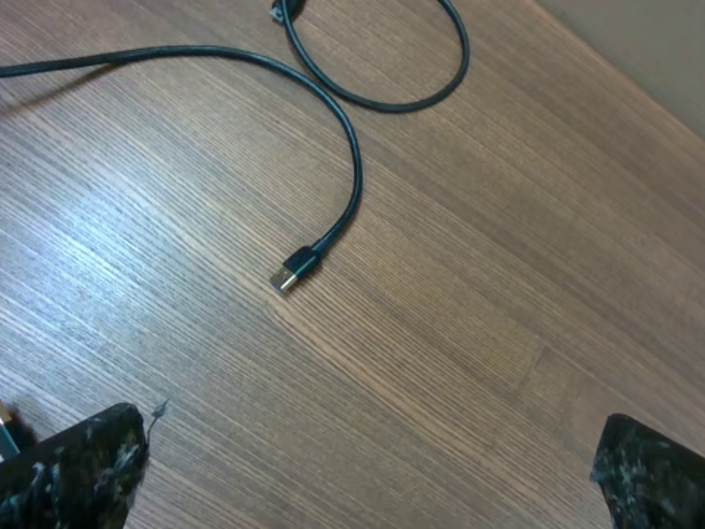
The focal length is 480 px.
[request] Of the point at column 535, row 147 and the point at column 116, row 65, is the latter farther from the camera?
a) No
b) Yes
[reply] a
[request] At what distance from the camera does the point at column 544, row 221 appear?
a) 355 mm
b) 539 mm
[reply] a
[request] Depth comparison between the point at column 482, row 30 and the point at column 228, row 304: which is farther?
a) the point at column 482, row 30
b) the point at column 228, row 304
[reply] a
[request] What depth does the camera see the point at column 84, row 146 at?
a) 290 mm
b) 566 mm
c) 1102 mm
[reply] a
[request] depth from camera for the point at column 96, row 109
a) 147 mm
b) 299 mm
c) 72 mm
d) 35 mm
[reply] b
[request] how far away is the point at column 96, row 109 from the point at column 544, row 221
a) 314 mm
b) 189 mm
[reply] a
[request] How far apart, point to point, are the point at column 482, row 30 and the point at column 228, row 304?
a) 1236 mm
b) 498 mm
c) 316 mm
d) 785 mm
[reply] c
